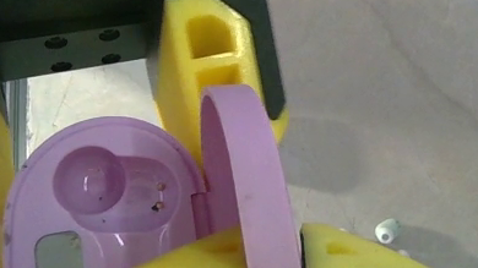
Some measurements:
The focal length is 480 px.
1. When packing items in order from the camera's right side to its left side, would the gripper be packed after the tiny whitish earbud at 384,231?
yes
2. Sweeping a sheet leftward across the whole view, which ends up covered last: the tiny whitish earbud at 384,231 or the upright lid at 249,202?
the upright lid
